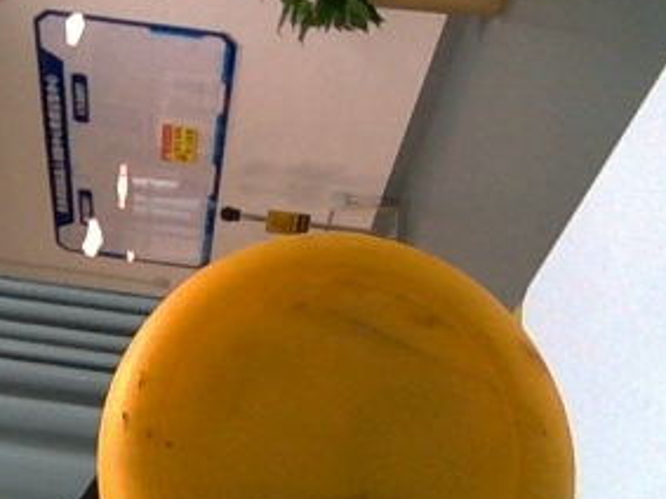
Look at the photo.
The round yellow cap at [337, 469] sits 0.072 meters from the camera.
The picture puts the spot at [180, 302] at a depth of 0.075 meters.
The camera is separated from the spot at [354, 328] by 0.075 meters.
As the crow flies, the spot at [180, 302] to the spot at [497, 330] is 0.026 meters.
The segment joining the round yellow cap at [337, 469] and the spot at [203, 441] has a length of 0.010 meters.
